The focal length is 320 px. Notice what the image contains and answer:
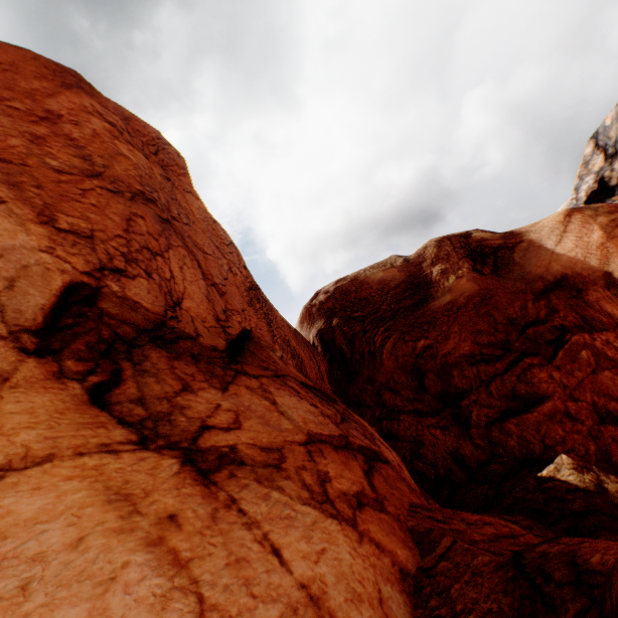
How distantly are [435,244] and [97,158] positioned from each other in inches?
546

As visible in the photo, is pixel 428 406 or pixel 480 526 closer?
pixel 480 526

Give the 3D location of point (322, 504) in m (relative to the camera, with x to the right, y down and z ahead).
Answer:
(0.14, 1.99, 3.30)

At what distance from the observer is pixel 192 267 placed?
24.2ft

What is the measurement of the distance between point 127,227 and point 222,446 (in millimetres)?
4664

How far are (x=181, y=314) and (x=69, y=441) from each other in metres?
3.48

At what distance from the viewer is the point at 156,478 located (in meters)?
2.81

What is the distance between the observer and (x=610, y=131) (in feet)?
75.4

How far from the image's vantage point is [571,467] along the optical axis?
28.2 ft

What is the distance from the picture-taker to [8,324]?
137 inches

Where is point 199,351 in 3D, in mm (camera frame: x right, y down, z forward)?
(-1906, 746, 5605)

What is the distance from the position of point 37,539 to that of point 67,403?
4.60ft

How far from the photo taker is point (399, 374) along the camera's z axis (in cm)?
1323

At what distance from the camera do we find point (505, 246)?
14.2 meters

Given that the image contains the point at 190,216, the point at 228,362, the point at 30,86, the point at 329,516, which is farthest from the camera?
the point at 190,216

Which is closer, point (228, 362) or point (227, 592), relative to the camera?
point (227, 592)

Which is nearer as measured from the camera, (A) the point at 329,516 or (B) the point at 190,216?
(A) the point at 329,516

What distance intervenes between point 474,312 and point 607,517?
23.4 feet

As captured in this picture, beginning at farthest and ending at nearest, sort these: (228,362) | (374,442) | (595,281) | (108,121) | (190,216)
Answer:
(595,281), (190,216), (108,121), (374,442), (228,362)

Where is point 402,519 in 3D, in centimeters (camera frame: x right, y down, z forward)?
(111, 252, 389)

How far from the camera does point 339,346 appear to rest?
1514 cm

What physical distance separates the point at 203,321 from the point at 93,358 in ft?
8.92

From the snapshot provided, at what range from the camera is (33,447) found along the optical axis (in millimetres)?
2631
